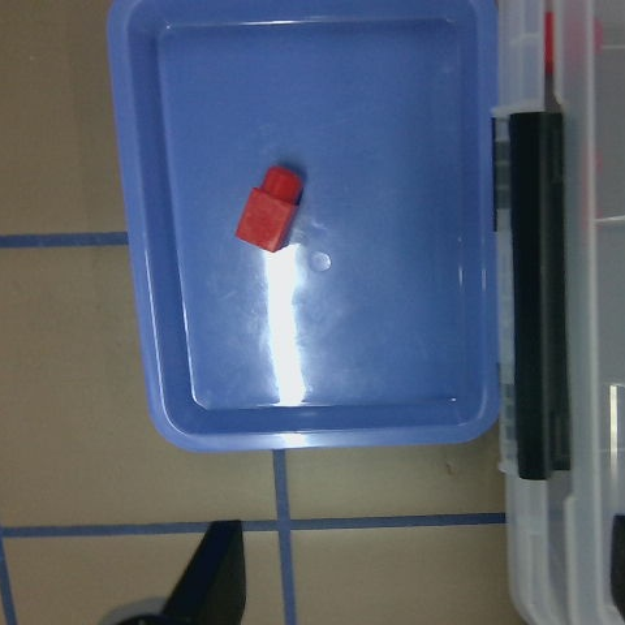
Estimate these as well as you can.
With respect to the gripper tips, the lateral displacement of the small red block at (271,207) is 0.09 meters left.
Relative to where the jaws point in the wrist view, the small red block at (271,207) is 0.10 meters up.
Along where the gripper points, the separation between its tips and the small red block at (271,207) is 0.28 meters.
